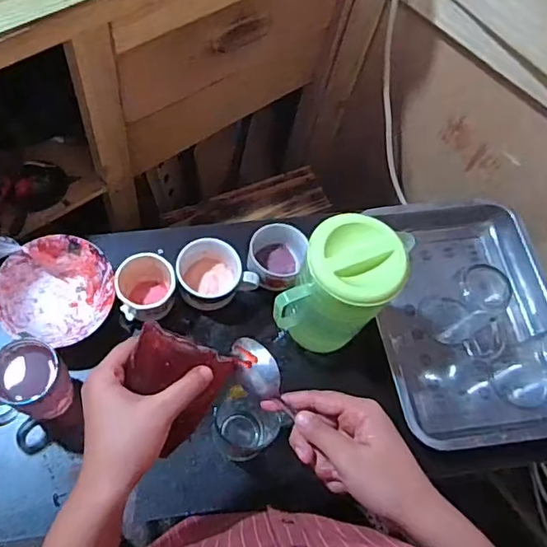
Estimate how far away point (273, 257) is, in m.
0.712
